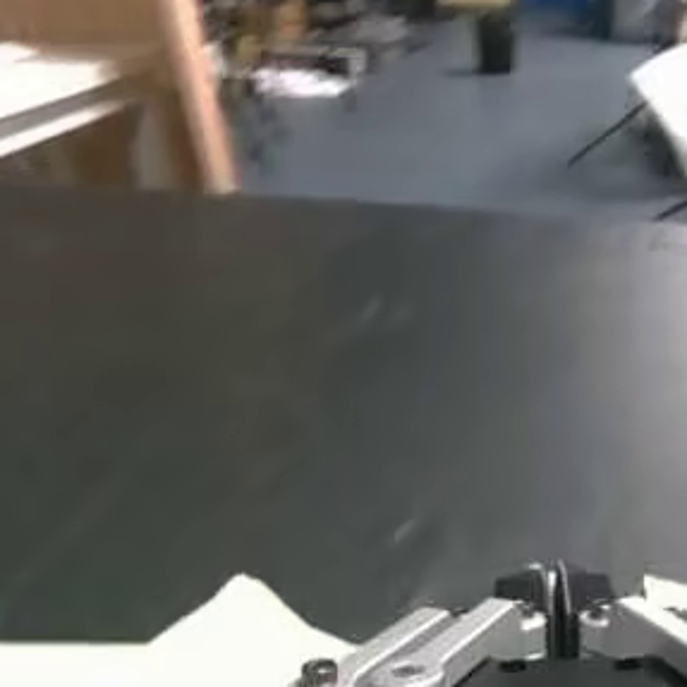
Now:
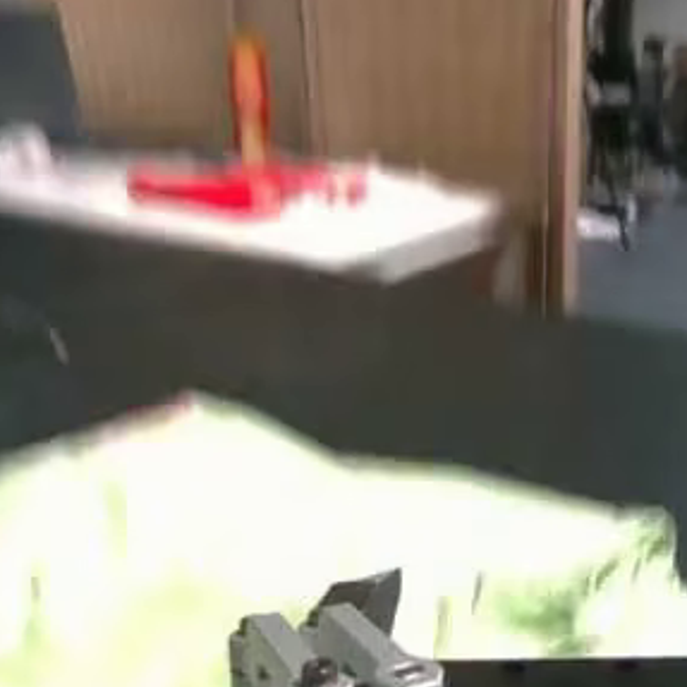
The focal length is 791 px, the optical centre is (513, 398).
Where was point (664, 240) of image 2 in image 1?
[390, 92]
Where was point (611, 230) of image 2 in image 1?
[331, 86]
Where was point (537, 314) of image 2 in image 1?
[71, 196]
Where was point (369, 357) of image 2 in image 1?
out of view
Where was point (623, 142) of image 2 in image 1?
out of view
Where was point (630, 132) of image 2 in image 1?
out of view
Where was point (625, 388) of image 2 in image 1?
[136, 271]
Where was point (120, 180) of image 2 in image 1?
out of view
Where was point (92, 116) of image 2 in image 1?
out of view
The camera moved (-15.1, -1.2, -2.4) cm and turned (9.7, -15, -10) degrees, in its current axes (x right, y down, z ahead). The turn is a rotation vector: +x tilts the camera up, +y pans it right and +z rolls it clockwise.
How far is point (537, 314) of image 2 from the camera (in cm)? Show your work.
Match in image 1: (71, 196)
Lens distortion: small
With the camera's turn undone = (71, 196) rotated by (-9.7, 15, 10) degrees = (346, 299)
Shift in x = 346 - 537 = -191 px
Pixels from centre = 346 - 513 = -167 px
Depth = (focal length * move right - pixels from centre * move ahead) / shift = (791 * (-15.1) - (-167) * (-2.4)) / (-191) = (-11944.1 - 400.8) / (-191) = -12344.9 / (-191) = 64.6 cm
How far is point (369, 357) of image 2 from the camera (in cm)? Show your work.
Match in image 1: out of view, so can't triangulate
Depth ~ 54.1 cm
